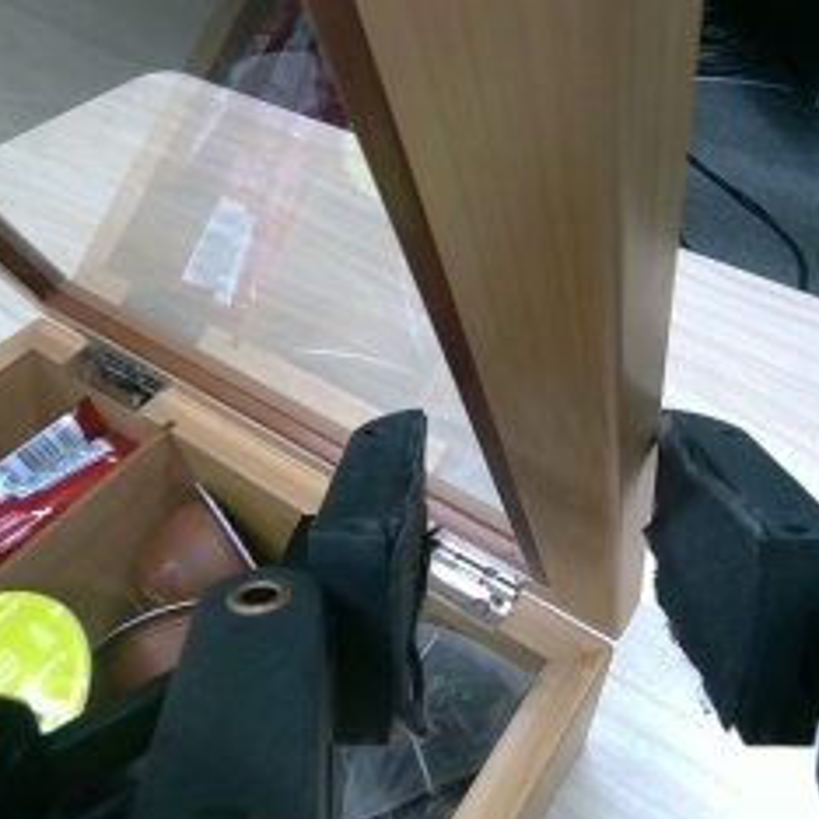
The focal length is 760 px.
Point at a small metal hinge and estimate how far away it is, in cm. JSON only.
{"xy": [477, 586], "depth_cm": 20.1}
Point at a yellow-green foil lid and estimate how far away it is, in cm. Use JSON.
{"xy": [5, 649], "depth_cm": 18.6}
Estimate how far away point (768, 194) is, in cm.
152.1
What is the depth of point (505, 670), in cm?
19.3
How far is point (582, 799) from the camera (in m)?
0.235
